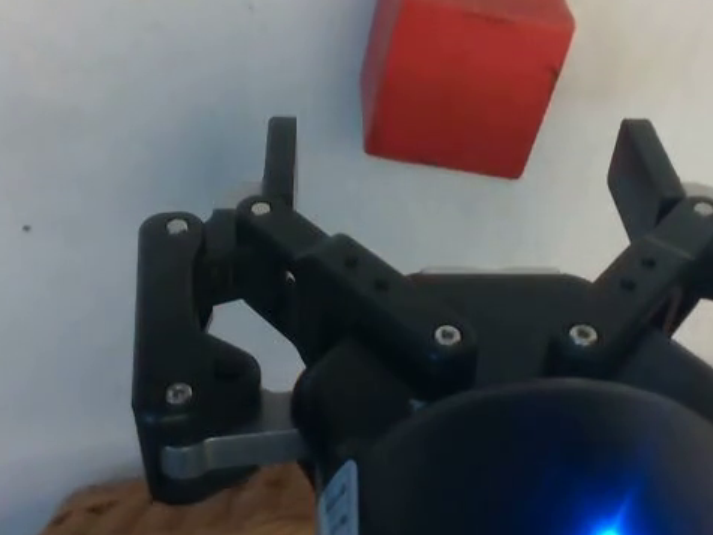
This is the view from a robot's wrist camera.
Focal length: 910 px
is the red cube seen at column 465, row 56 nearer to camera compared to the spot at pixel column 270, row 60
Yes.
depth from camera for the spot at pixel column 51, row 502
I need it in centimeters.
About 44.8 centimeters.
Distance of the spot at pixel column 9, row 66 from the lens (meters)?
About 0.303 meters.
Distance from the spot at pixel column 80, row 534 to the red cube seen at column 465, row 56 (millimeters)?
About 279 millimeters.
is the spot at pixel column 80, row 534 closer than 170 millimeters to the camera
No.
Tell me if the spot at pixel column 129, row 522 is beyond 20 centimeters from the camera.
Yes.
